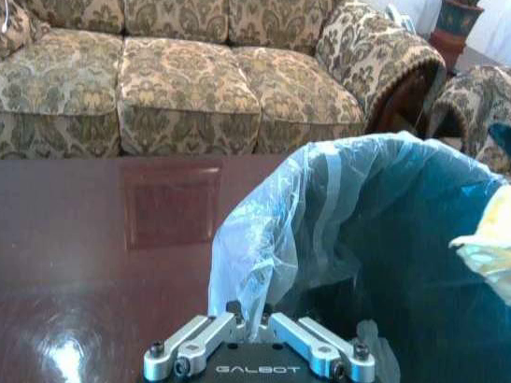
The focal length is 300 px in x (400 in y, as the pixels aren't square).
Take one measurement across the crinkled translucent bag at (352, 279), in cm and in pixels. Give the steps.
Actual span ≈ 23.0 cm
Edge pixels: (210, 281), (483, 279)
Apparent span = sqrt((483 - 210)^2 + (281 - 279)^2) = 273 px
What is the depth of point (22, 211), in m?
0.622
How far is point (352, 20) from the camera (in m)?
1.574
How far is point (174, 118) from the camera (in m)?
1.126
